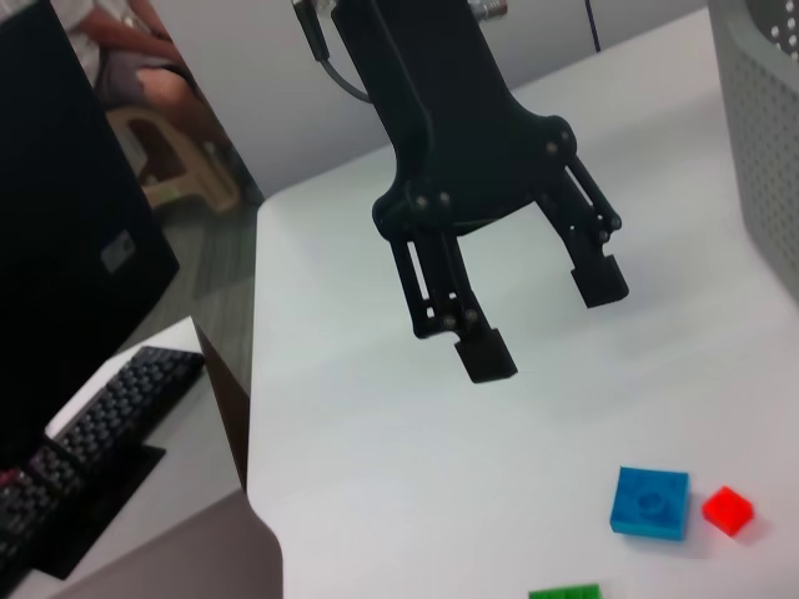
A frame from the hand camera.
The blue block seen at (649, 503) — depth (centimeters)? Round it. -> 35 centimeters.
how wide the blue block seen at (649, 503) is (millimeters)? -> 33 millimeters.
